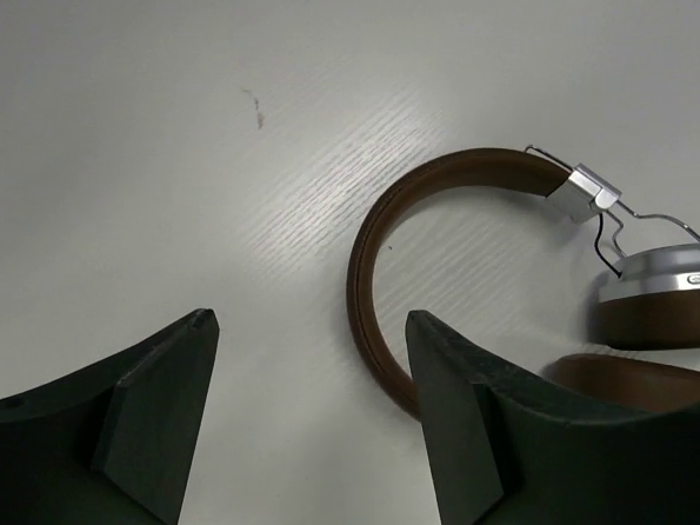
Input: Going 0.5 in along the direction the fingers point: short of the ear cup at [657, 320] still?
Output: Yep.
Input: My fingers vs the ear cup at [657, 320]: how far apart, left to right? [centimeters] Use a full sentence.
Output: Relative to the jaws, the side-to-side position of the ear cup at [657, 320] is 15.4 cm to the right.
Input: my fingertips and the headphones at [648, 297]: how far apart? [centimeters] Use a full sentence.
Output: The straight-line distance between the gripper tips and the headphones at [648, 297] is 16.3 cm.
